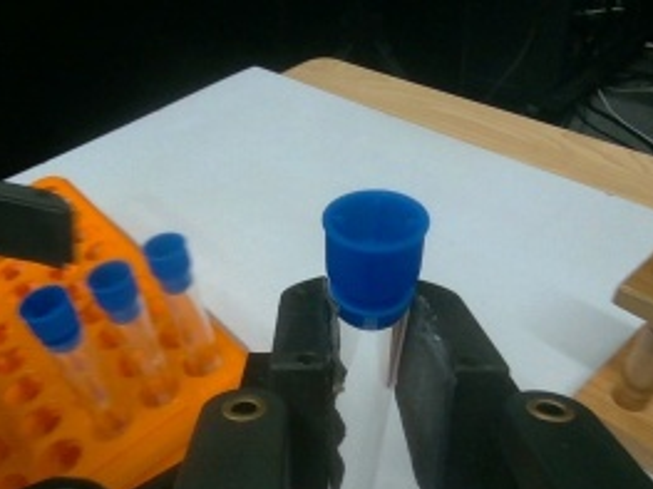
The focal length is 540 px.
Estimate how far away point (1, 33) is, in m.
0.862
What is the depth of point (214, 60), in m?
1.246
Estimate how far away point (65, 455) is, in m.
0.217
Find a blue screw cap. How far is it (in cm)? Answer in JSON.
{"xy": [112, 286], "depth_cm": 18.2}
